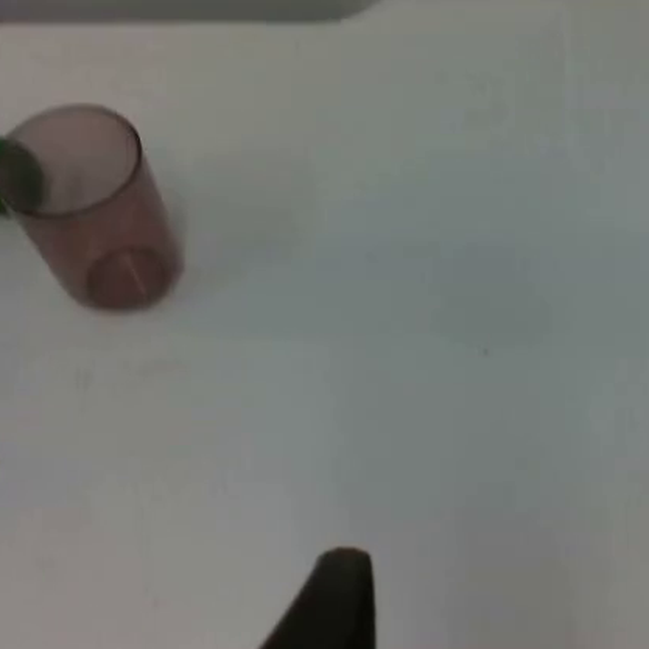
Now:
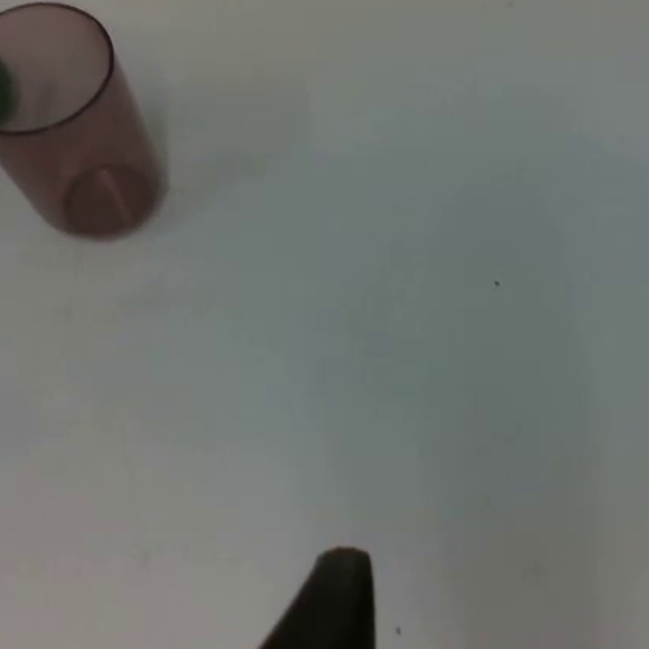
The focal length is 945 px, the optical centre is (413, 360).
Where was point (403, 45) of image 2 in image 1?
[399, 144]
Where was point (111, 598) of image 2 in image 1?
[118, 643]
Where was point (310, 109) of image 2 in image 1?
[313, 200]
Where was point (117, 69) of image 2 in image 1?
[144, 162]
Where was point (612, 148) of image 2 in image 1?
[587, 235]
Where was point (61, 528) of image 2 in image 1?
[74, 578]
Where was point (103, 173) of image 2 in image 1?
[125, 254]
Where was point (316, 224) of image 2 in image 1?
[317, 302]
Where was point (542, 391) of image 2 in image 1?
[522, 453]
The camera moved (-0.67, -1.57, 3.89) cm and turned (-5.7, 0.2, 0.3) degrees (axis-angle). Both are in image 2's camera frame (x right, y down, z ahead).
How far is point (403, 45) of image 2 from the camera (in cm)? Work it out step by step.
Same point in image 1: (399, 144)
Lens distortion: small
Without the rotation = (399, 144) rotated by (5.7, -0.2, -0.3) degrees = (394, 43)
Disparity in x = 394 − 403 = -9 px, too small to triangulate
Depth ≈ 52.7 cm
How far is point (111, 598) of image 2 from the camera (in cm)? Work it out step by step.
Same point in image 1: (118, 643)
Lens distortion: small
Without the rotation = (118, 643) rotated by (5.7, -0.2, -0.3) degrees = (123, 545)
Disparity in y = 545 − 598 = -53 px
Pixels from centre = 545 − 360 = 185 px
Depth = (focal length × move down − pixels from centre × move ahead) / disparity = (945 × (-1.57) − 185 × 3.89) / (-53) = (-1483.65 − 719.65) / (-53) = -2203.3 / (-53) = 41.6 cm
